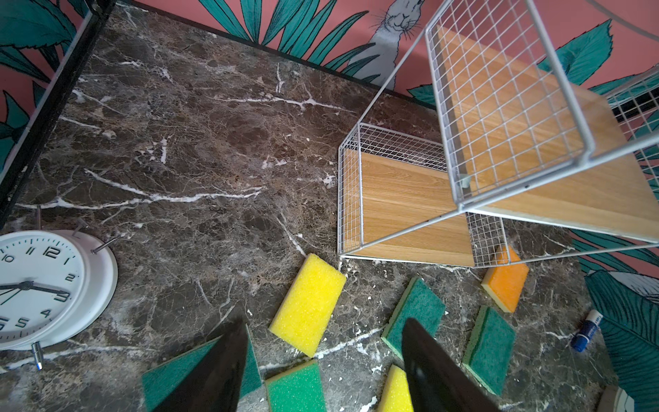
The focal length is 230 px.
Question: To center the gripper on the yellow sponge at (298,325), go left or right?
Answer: Left.

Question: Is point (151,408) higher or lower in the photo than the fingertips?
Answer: Lower.

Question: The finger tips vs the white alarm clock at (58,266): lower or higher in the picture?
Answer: Lower.

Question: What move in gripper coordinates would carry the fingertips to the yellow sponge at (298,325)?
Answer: 31 mm to the left, 203 mm down, 153 mm forward.

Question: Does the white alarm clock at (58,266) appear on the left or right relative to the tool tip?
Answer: Left.

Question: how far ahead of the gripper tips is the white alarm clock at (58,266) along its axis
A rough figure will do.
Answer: ~127 mm.

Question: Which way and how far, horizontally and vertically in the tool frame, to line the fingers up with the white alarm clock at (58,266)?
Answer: 273 mm to the left, 79 mm down.

